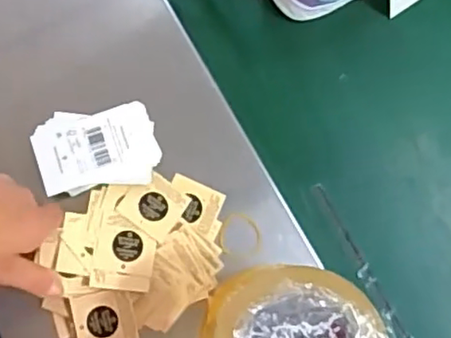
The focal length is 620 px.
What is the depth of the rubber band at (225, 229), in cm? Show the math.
Edges: (240, 212), (240, 259)
Real span ≈ 3.6 cm
Span in the image = 259 - 212 = 47 px
Distance = focal length * real span / span in the image = 620 * 3.6 / 47 = 47.5 cm
